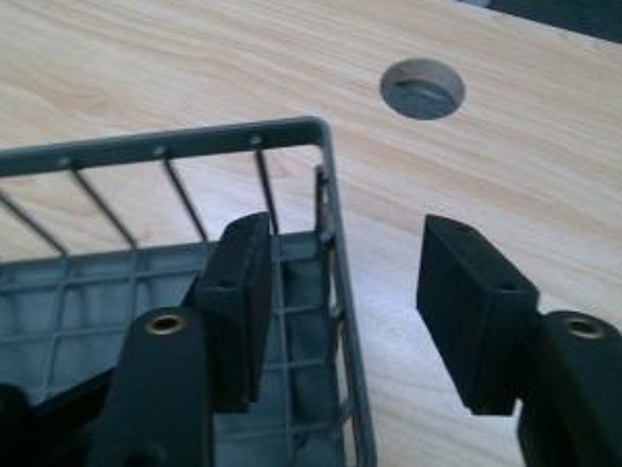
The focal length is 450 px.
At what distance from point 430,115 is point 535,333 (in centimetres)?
21.2

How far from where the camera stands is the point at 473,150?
0.245 metres

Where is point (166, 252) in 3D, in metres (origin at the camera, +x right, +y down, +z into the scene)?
(-0.067, 0.009, 0.209)

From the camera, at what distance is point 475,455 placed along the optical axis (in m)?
0.176

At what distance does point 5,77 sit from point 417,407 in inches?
12.23

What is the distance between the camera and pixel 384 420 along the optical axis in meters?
0.183

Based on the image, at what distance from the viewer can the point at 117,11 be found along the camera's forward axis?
0.312m

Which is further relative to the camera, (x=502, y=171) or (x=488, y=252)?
(x=502, y=171)

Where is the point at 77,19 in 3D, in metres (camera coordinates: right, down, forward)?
(-0.161, -0.147, 0.309)

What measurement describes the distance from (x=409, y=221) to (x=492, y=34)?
0.149 metres

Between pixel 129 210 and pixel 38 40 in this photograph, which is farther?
pixel 38 40

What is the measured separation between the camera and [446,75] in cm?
27.7

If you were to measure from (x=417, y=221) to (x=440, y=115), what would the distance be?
0.251 ft

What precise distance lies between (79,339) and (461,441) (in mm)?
163

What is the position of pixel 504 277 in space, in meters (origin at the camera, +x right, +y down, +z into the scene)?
(0.034, 0.008, 0.079)

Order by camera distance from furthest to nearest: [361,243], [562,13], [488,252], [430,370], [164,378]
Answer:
1. [562,13]
2. [361,243]
3. [430,370]
4. [488,252]
5. [164,378]

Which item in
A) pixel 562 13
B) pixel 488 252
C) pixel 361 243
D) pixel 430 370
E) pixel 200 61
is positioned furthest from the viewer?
pixel 562 13

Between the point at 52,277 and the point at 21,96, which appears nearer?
the point at 52,277

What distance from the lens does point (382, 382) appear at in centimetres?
19.0

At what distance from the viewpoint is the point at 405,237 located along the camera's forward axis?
0.729 feet

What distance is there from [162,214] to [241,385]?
175 mm

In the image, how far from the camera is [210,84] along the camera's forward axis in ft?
0.904

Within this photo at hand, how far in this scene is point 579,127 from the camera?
24.9cm
